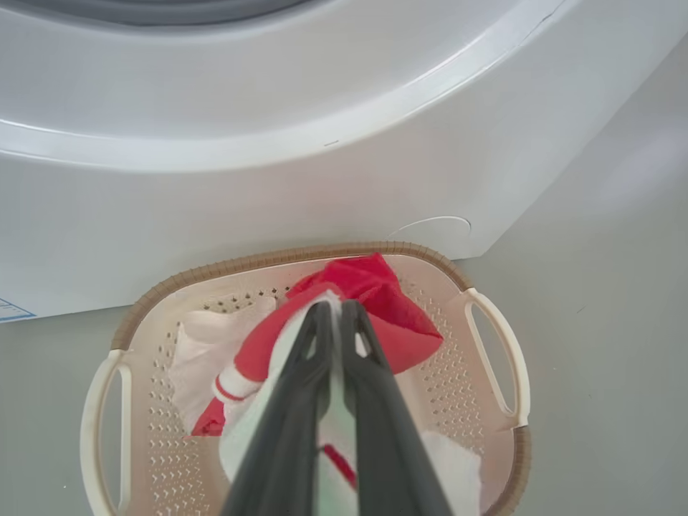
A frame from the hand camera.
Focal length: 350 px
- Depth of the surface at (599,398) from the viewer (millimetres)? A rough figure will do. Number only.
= 428
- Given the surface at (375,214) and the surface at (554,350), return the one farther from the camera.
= surface at (554,350)
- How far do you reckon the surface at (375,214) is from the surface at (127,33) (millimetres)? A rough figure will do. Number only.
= 213
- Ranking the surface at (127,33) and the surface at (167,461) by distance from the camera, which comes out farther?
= surface at (167,461)
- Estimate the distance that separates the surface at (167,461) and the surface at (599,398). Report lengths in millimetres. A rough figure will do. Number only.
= 503
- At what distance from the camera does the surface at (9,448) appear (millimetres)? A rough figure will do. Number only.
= 321
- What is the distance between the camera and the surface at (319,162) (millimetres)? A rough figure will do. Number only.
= 243
